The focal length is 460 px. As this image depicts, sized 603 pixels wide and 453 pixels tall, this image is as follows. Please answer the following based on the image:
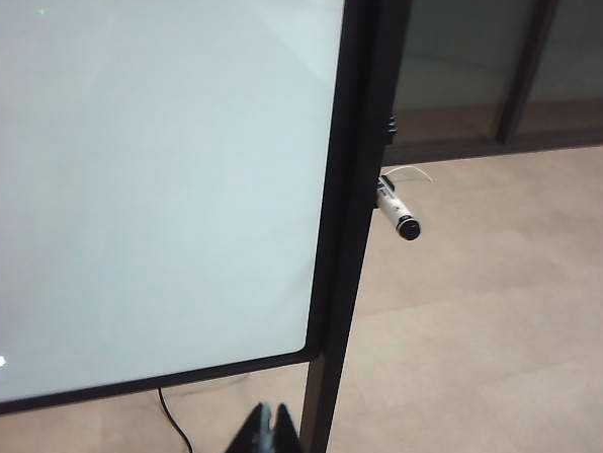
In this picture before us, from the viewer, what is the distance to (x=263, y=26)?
26.5 cm

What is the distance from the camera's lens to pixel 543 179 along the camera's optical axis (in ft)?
7.572

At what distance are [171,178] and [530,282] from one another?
5.398ft

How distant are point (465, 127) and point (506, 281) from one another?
1023 millimetres

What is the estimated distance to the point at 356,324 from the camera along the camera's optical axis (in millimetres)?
1413

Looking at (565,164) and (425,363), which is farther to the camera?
(565,164)

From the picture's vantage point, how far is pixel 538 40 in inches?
84.37

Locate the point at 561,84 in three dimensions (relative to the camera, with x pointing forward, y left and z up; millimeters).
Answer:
(2364, -1343, 733)

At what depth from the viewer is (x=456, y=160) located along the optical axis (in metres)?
2.404

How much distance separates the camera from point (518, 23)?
6.888ft

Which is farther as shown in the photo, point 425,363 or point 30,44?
point 425,363

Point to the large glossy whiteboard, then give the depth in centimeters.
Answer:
(157, 183), 30.0 centimeters

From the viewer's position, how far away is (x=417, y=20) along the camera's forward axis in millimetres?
1961

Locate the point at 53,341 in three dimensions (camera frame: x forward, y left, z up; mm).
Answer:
(345, 183, -84)

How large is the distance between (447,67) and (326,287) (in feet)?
6.638

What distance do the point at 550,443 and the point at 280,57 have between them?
1230 mm

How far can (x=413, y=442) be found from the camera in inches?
43.31

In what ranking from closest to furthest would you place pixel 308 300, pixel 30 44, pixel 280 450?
1. pixel 280 450
2. pixel 30 44
3. pixel 308 300
